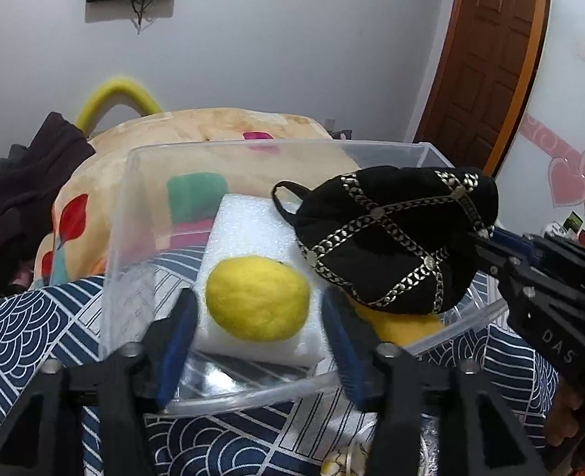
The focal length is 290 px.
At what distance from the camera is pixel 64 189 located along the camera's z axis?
0.406 m

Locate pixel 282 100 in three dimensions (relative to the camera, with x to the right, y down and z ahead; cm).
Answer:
(-4.3, -78.1, 149.5)

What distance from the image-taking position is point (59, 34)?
0.680m

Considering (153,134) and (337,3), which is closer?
(153,134)

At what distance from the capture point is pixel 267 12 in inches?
42.98

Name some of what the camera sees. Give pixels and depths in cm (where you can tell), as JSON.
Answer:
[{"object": "navy wave-pattern cover", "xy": [213, 457], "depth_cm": 11.8}, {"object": "yellow fuzzy doll", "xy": [257, 299], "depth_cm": 11.4}, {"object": "cream blanket", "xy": [213, 131], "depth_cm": 64.7}, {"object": "clear plastic bin", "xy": [121, 248]}, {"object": "white foam block", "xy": [246, 224], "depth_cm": 18.9}]

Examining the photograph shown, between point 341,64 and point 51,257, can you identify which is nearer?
point 51,257

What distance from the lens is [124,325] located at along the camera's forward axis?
10.1 centimetres

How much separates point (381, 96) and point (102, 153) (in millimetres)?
1844

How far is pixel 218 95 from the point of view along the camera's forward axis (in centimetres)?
131.0

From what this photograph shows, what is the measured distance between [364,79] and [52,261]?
74.23 inches

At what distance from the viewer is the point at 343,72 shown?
5.016ft

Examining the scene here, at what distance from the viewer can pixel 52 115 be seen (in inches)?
18.71

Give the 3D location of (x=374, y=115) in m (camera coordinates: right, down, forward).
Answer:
(0.613, -0.871, 1.880)

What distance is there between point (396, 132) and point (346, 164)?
7.165ft

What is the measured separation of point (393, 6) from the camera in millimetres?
1298

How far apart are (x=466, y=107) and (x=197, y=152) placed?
2.090 m

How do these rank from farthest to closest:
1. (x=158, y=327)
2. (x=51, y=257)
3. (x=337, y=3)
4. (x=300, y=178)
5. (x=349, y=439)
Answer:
(x=337, y=3), (x=51, y=257), (x=300, y=178), (x=349, y=439), (x=158, y=327)
